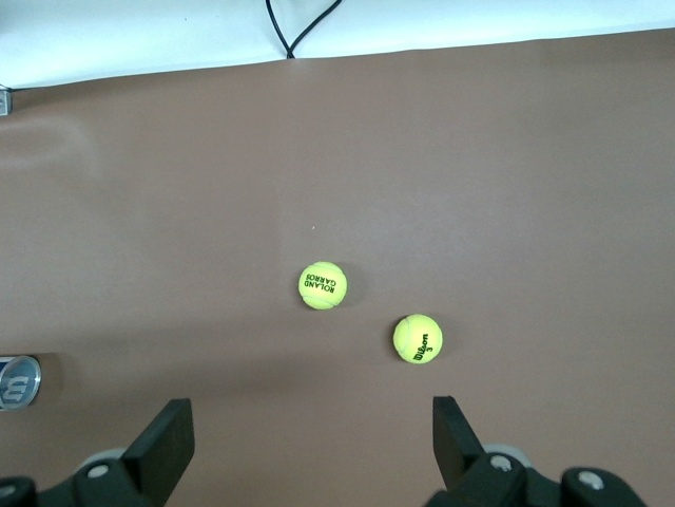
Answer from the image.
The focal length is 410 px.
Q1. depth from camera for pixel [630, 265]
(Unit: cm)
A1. 61.7 centimetres.

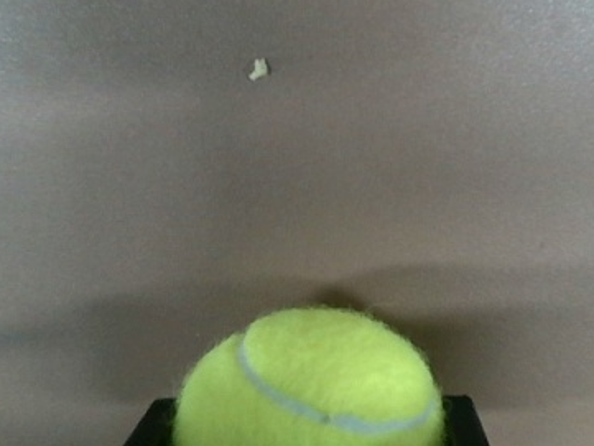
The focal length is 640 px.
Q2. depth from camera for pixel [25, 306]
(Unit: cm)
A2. 18.6 centimetres.

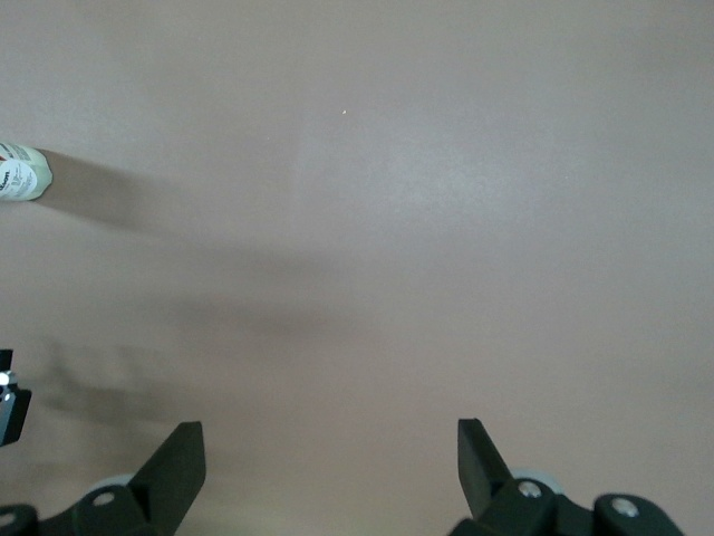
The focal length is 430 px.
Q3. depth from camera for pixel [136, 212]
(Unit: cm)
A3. 59.0 centimetres.

